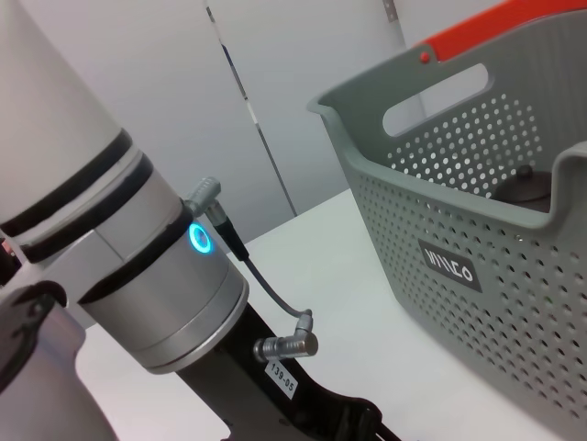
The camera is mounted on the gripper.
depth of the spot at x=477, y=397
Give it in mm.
360 millimetres
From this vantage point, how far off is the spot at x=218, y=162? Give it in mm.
802 millimetres
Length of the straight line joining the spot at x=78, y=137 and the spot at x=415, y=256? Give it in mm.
226 millimetres
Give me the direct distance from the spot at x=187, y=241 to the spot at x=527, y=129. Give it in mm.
390 millimetres
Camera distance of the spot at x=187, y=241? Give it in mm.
240 millimetres
